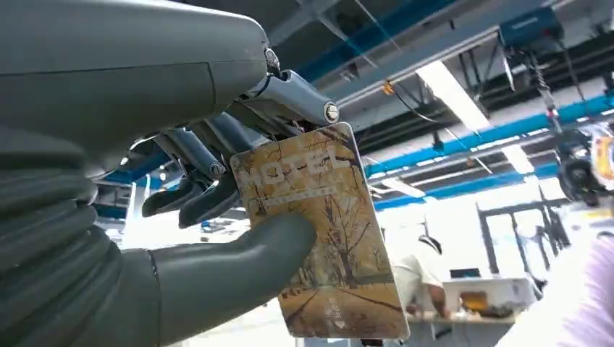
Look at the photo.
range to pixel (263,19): 229.9 centimeters
